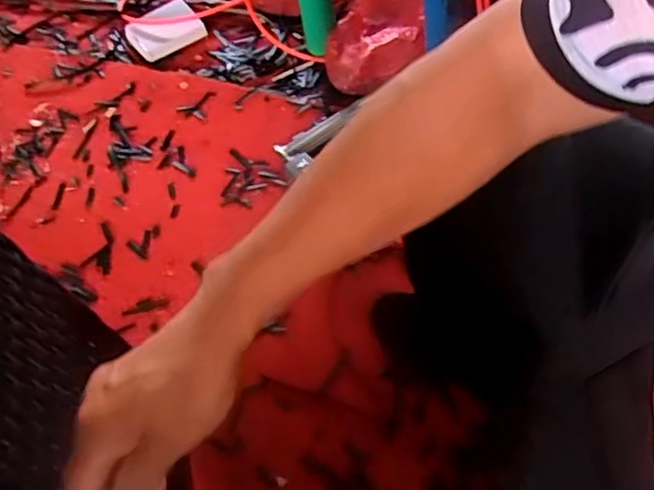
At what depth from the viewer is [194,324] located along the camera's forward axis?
0.330 metres

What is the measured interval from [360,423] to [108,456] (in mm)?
511

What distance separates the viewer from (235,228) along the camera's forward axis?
3.272 ft

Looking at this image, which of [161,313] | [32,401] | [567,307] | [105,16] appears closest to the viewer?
[32,401]

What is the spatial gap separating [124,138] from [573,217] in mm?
752

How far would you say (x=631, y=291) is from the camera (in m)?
0.351

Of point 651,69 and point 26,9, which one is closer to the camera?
point 651,69

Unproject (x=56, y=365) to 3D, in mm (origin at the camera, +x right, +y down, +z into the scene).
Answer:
(-227, 101, 593)

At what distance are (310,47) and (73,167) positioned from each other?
1.650 ft

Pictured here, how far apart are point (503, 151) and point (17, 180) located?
0.977m

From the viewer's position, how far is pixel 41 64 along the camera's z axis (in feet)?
4.111

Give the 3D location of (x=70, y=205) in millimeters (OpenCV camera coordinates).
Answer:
(-393, -65, 1051)

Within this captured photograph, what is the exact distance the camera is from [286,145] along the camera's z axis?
1.036 m

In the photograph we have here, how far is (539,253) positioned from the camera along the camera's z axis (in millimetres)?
805

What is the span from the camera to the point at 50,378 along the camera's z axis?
0.577m

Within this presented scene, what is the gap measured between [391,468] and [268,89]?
2.261 feet

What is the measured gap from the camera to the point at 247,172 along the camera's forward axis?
105.7 centimetres

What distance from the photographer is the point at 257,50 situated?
121.0 centimetres

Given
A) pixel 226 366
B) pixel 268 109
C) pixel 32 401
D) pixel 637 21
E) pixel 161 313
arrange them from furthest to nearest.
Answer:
pixel 268 109 > pixel 161 313 > pixel 32 401 > pixel 226 366 > pixel 637 21

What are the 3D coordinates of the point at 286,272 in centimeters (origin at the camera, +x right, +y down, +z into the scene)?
(-1.9, 1.3, 32.8)

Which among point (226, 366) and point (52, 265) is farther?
point (52, 265)

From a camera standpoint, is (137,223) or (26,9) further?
(26,9)

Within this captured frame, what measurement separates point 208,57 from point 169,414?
1012mm
